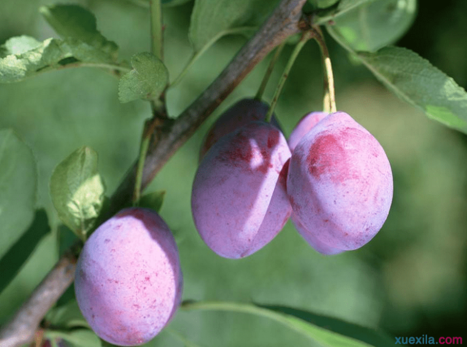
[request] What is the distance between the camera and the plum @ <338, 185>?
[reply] 26.6 cm
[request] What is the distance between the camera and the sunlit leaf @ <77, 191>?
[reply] 29.6 cm
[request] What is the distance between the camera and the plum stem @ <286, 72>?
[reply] 29.7 cm
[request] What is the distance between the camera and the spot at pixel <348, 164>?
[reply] 26.8 cm
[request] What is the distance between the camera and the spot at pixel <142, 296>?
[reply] 27.9 cm
